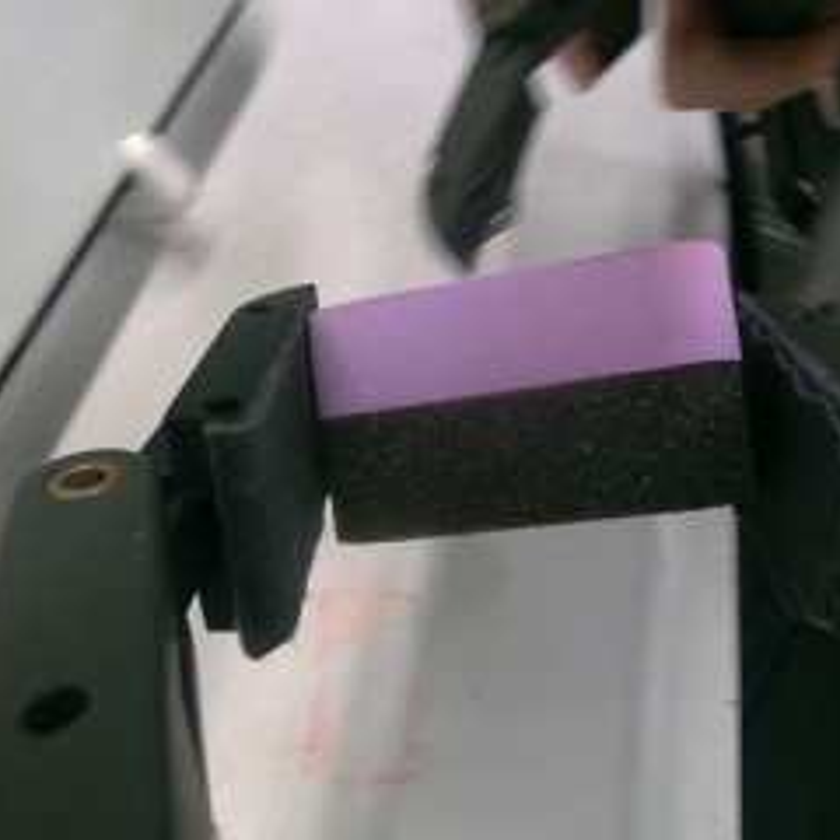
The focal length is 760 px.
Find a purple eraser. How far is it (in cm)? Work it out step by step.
Pixel: (621, 313)
Edges: (315, 359), (731, 297)
Apparent size = sqrt((731 - 315)**2 + (359 - 297)**2) = 421 px
Real size ~ 5.3 cm
Distance from the camera = focal length * real size / apparent size = 760 * 5.3 / 421 = 9.6 cm
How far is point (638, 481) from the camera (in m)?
0.10
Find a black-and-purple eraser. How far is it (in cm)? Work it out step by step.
Pixel: (530, 393)
Edges: (319, 416), (740, 370)
Apparent size = sqrt((740 - 319)**2 + (416 - 370)**2) = 424 px
Real size ~ 5.3 cm
Distance from the camera = focal length * real size / apparent size = 760 * 5.3 / 424 = 9.5 cm
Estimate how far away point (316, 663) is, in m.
0.18
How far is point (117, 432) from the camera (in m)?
0.20
